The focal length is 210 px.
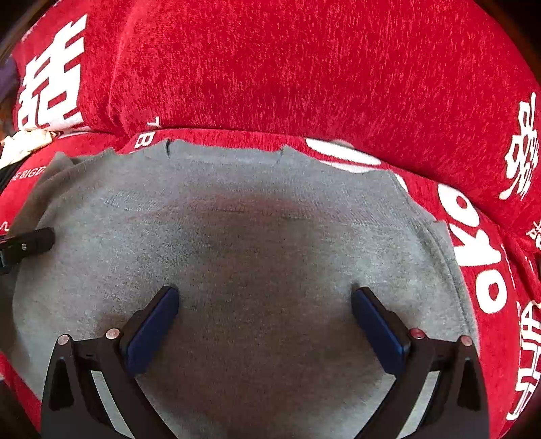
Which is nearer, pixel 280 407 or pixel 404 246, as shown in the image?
pixel 280 407

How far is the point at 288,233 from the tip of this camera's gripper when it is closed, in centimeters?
3.8

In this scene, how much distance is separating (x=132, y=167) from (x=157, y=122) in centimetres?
9.2

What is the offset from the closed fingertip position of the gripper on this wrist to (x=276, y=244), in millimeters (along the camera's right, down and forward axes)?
(5, -28, -3)

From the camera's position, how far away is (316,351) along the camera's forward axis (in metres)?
0.09

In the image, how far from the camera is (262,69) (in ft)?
0.50

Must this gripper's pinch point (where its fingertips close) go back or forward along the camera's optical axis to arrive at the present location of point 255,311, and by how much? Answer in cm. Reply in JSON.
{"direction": "back", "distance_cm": 2.7}

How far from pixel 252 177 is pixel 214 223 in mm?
64

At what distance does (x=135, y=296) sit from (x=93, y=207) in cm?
11.4

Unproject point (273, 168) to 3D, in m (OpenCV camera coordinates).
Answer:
(0.007, -0.057, 0.185)

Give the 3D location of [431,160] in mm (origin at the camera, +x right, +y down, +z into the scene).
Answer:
(201, -85, 183)

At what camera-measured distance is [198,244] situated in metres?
0.12

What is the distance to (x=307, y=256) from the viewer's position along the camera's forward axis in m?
0.12

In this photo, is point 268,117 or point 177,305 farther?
point 268,117

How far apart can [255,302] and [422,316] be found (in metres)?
0.11

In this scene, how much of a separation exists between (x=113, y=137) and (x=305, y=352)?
1.366 ft

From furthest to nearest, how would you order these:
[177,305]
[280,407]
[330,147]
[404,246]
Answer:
1. [330,147]
2. [404,246]
3. [177,305]
4. [280,407]

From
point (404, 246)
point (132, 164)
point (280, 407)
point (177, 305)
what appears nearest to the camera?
point (280, 407)

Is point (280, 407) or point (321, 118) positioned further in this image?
point (321, 118)

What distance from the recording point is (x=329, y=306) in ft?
0.35

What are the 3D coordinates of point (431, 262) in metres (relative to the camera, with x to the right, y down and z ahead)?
(0.129, 0.025, 0.122)

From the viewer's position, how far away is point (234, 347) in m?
0.09

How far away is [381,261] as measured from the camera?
126 millimetres

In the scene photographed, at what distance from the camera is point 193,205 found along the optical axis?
144mm

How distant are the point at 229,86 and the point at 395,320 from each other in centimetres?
23.1

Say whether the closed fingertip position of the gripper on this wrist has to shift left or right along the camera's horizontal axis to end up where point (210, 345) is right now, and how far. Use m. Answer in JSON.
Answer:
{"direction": "left", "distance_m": 0.029}

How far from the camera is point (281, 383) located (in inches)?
3.18
